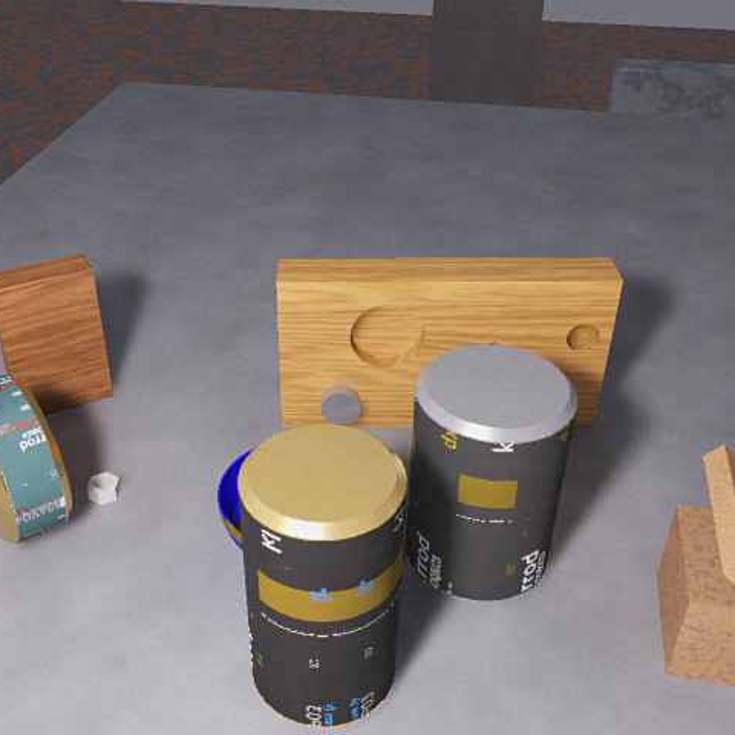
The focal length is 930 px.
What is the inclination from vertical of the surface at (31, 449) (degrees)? Approximately 39 deg.
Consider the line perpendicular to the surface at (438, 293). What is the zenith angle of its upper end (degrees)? Approximately 90 deg.
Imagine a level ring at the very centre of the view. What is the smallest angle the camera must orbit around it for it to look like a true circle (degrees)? Approximately 55 deg.
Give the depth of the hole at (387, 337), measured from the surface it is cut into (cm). Approximately 1cm.
